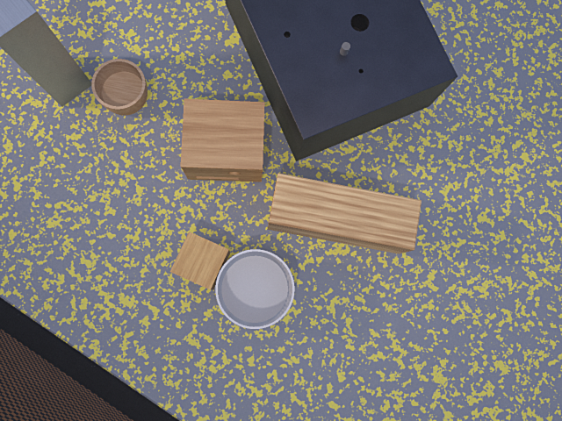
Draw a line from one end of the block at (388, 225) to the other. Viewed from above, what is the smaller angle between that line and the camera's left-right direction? 10 deg
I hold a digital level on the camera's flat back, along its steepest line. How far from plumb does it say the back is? 81 deg
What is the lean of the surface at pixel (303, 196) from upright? 90 deg
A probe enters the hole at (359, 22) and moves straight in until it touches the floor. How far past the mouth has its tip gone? 1 inch
